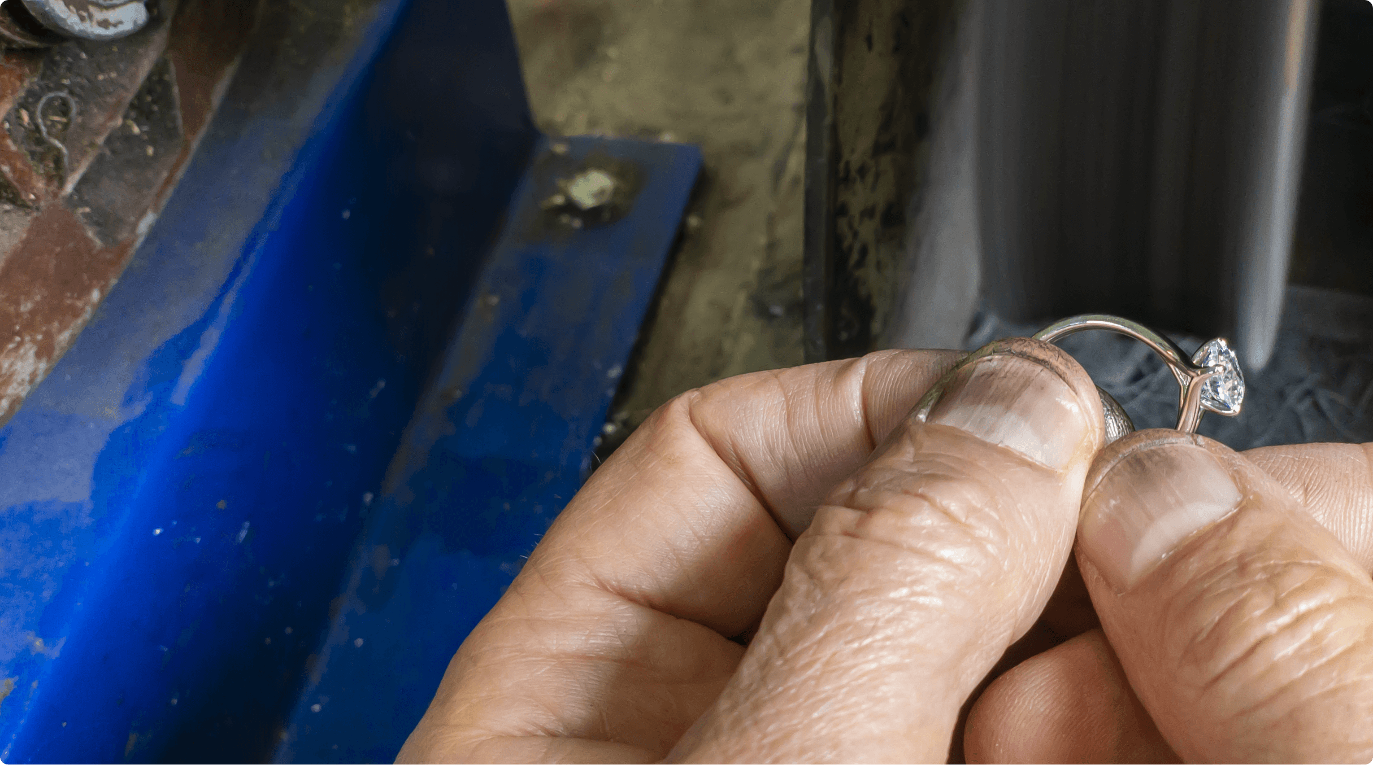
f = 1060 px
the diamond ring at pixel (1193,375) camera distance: 0.11 meters
